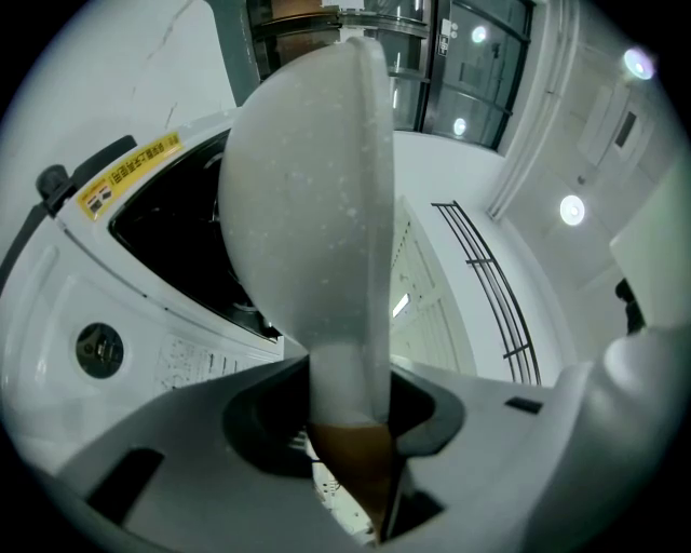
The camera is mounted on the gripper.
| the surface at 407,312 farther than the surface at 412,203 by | 0.9 m |
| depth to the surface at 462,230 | 2.6 m |
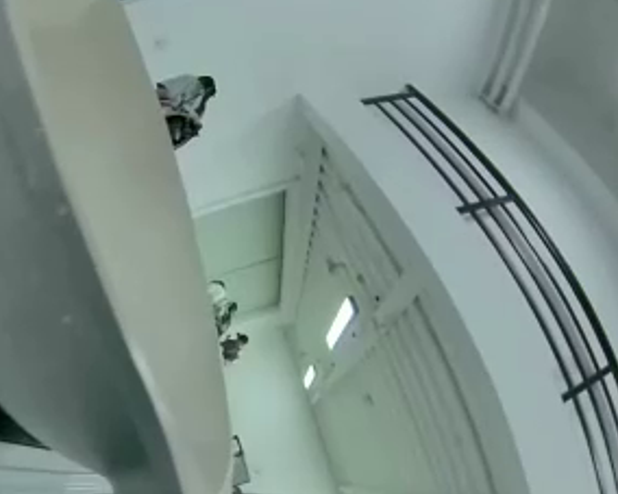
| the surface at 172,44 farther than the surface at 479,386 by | 0.4 m |
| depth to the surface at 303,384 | 5.8 m |
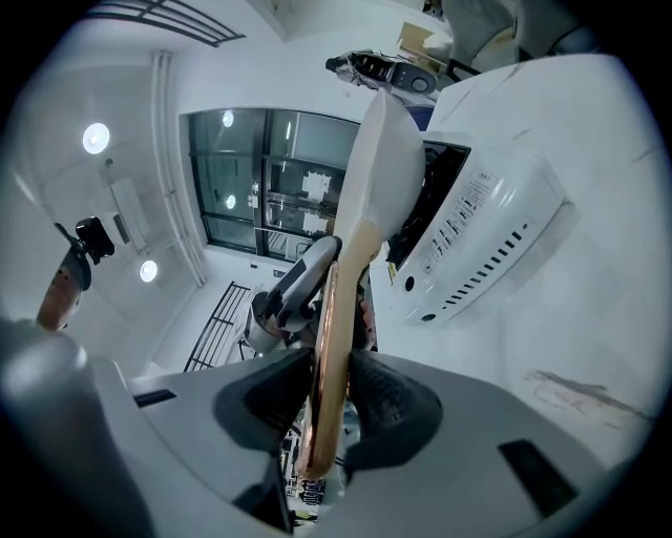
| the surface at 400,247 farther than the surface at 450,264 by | 0.1 m |
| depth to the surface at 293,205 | 3.3 m |
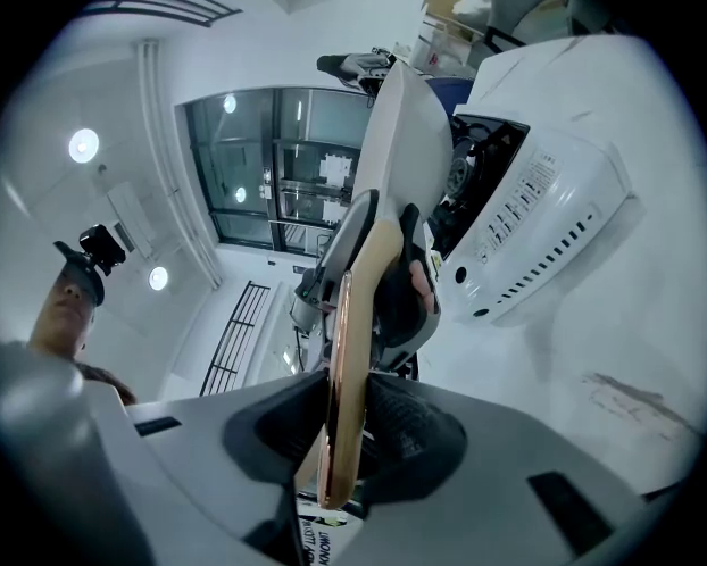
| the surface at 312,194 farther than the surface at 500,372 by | 2.9 m |
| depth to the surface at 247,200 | 3.3 m |
